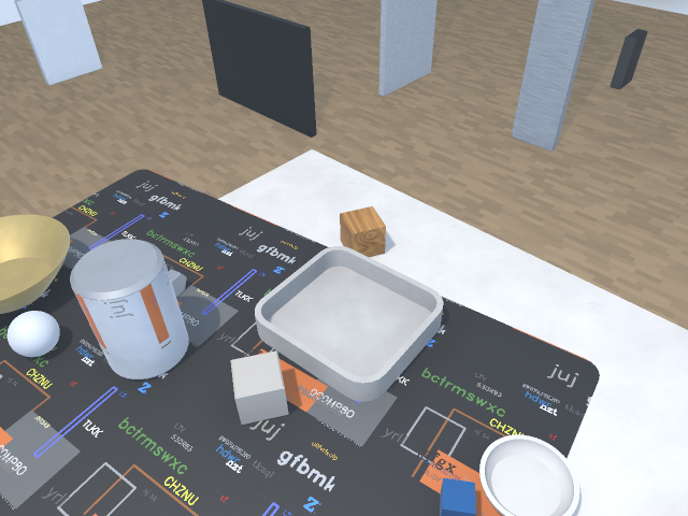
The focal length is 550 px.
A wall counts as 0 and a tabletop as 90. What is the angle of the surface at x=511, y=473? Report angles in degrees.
90
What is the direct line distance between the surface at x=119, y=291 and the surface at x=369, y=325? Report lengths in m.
0.231
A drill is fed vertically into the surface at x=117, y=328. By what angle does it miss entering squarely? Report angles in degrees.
90
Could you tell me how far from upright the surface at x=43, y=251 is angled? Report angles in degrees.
41
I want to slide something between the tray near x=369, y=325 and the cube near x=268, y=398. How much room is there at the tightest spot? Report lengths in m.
0.020
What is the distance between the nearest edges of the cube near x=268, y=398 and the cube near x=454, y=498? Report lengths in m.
0.137
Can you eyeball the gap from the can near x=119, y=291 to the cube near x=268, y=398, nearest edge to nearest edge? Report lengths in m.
0.063
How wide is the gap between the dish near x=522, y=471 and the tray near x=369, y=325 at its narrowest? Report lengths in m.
0.097
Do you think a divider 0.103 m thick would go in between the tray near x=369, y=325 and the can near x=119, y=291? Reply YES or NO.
NO
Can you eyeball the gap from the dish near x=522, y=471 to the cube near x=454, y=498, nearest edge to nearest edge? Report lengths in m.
0.007
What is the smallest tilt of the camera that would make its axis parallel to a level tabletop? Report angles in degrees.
41
